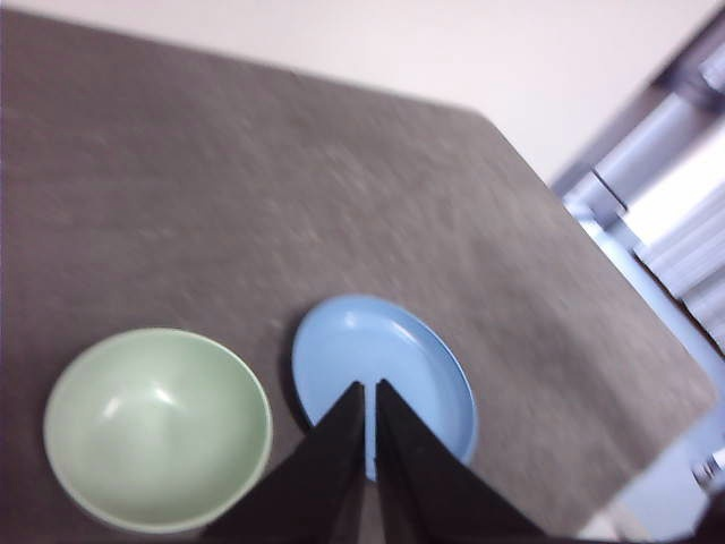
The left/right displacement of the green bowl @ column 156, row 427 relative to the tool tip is 0.159 metres left.
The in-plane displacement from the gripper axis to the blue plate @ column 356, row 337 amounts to 0.017 metres left and 0.180 metres down.
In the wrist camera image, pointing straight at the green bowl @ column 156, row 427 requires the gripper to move down.
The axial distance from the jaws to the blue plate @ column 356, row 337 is 0.373 metres.
